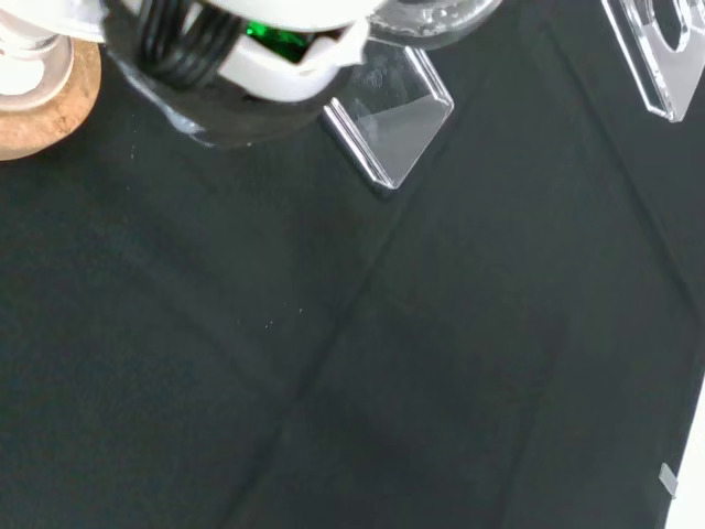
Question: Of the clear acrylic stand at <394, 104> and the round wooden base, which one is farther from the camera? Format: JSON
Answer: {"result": "clear acrylic stand"}

